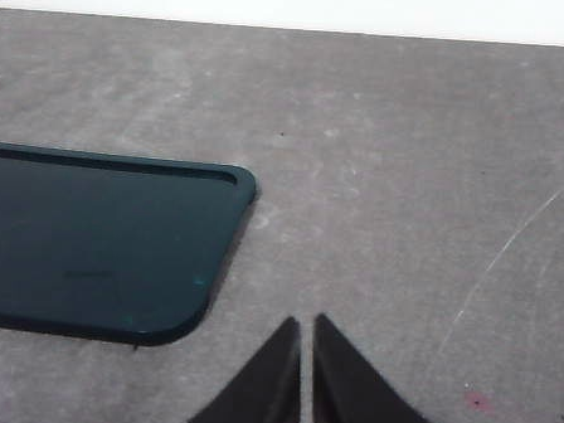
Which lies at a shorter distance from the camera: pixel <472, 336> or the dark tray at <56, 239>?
pixel <472, 336>
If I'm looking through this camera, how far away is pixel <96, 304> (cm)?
29.5
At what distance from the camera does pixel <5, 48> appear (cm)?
62.3
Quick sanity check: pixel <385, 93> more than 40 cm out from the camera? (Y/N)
Y.
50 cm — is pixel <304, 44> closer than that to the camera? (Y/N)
N.
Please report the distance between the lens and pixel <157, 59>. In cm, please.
60.3
